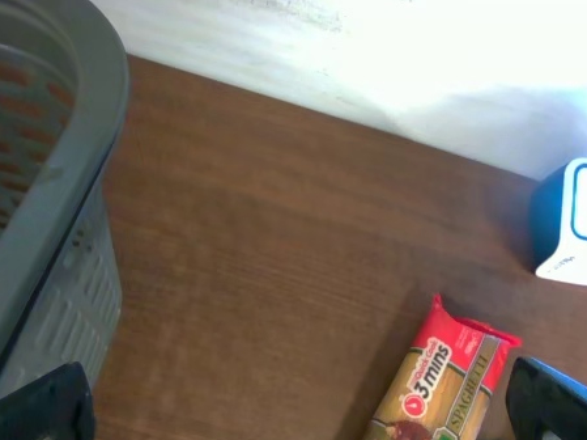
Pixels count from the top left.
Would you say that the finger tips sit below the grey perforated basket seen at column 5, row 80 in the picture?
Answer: Yes.
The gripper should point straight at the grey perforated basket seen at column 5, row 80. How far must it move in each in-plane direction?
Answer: 16.0 centimeters to the left, 4.7 centimeters up.
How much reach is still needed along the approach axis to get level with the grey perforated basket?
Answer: 16.9 centimeters.
